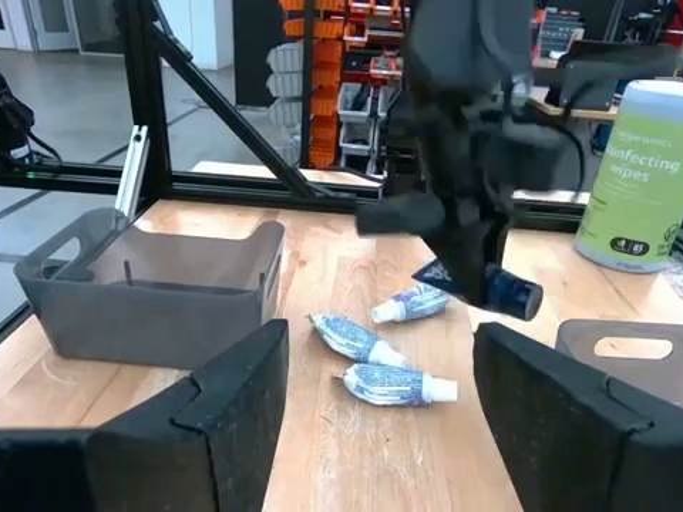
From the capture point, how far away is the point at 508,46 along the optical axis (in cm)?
24.4

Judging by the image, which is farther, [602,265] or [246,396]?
[602,265]

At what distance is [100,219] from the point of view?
1.476 ft

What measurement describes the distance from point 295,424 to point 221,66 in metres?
4.496

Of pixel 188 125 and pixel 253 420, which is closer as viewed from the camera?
pixel 253 420

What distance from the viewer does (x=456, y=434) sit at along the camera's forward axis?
1.082 feet

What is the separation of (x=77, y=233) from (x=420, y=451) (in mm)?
356

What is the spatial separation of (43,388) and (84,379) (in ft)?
0.094

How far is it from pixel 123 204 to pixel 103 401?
0.320m

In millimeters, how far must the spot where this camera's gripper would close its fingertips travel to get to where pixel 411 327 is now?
346

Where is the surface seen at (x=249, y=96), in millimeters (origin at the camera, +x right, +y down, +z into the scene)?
(-760, -1322, 3782)

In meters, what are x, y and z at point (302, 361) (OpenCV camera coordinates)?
(-0.034, 0.091, 0.392)

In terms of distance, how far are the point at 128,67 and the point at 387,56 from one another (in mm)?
2124

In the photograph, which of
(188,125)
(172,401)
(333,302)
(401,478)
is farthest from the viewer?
(188,125)

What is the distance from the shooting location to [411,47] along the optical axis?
252 mm

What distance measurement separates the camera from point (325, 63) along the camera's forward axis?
2503mm

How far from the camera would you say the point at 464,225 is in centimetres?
28.8

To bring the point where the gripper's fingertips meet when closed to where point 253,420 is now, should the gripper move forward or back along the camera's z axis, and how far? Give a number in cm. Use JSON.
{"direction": "back", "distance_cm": 3.4}

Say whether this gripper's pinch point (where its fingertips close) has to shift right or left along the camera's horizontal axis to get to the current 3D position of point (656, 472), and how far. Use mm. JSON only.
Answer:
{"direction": "right", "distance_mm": 28}

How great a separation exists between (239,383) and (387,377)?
298mm

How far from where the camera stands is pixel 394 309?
1.462ft

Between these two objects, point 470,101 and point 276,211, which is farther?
point 276,211

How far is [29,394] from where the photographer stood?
0.341m

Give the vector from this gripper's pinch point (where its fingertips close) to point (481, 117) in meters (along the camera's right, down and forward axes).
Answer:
(0.073, -0.099, 0.158)

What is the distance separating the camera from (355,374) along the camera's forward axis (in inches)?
13.99

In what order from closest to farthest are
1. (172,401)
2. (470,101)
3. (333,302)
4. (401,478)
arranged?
1. (172,401)
2. (470,101)
3. (401,478)
4. (333,302)

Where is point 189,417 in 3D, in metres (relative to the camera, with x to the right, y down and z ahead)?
(-0.020, 0.022, 0.060)
